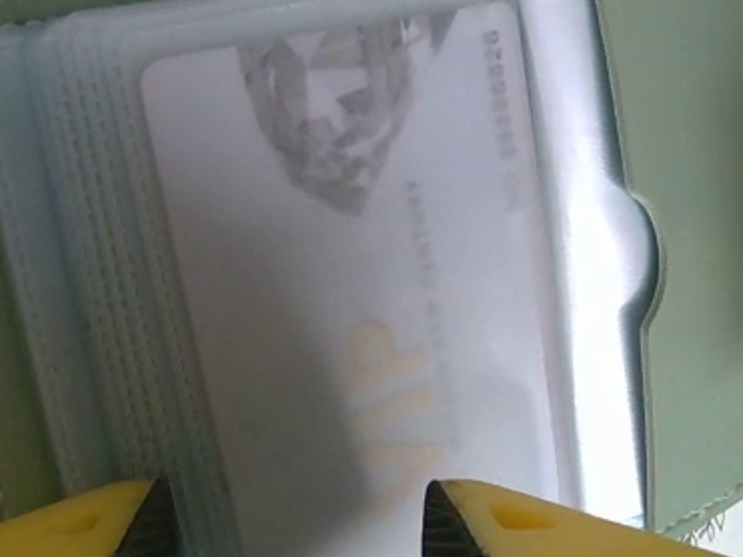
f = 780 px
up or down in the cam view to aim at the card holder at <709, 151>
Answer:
To point straight at the card holder at <709, 151>, the robot's hand shifts in its camera picture up.
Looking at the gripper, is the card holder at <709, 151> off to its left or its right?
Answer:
Compared with the jaws, the card holder at <709, 151> is off to the right.
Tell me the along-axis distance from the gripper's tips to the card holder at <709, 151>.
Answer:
Counting only the direction the gripper points, the card holder at <709, 151> is ahead of the jaw tips by 0.055 metres.
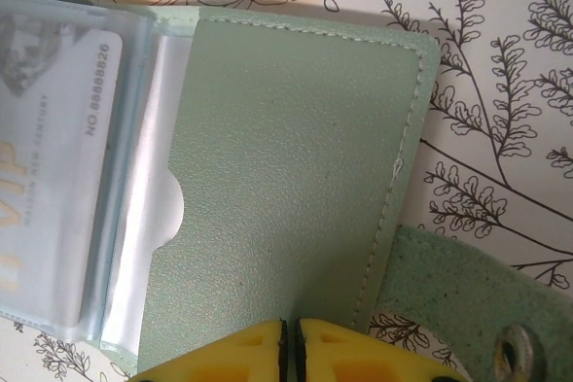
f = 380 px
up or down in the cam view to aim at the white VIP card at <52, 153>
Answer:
To point straight at the white VIP card at <52, 153>, the robot's hand shifts in its camera picture up.
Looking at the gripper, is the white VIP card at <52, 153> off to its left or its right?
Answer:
Compared with the jaws, the white VIP card at <52, 153> is off to the left.
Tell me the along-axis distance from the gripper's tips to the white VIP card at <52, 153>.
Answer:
Counting only the direction the gripper points, the white VIP card at <52, 153> is ahead of the jaw tips by 0.035 metres.
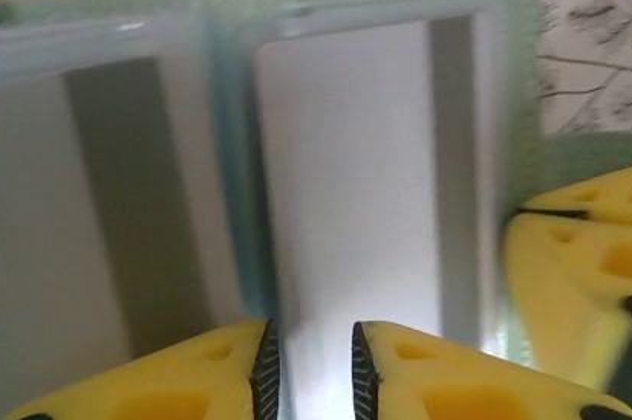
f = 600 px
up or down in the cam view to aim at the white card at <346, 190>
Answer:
To point straight at the white card at <346, 190>, the robot's hand shifts in its camera picture up.
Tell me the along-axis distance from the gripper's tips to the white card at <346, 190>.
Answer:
Counting only the direction the gripper points, the white card at <346, 190> is ahead of the jaw tips by 0.020 metres.
